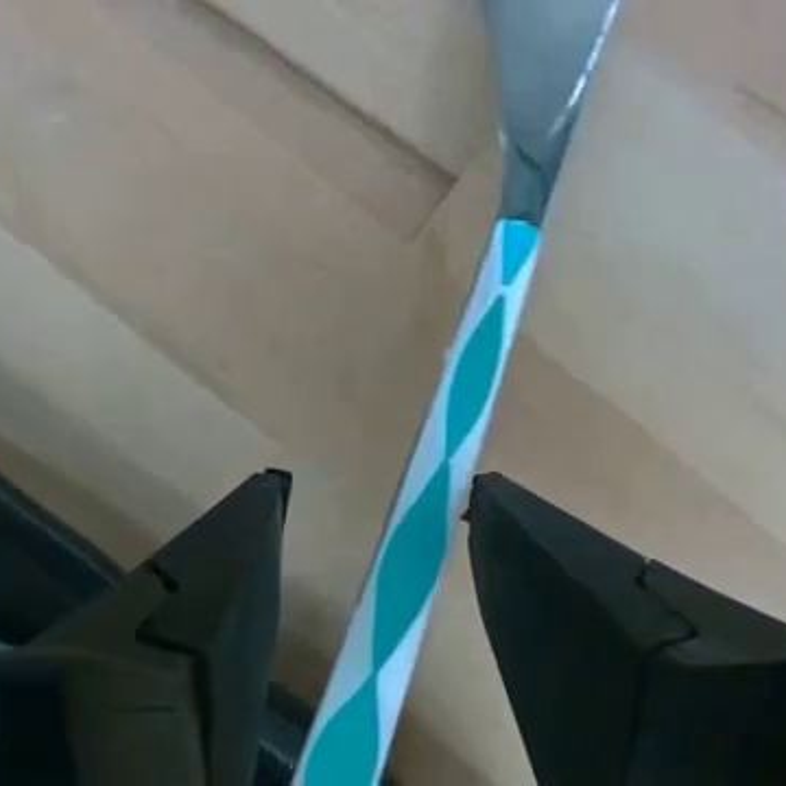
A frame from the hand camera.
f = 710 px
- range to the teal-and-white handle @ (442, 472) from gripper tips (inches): 0.5
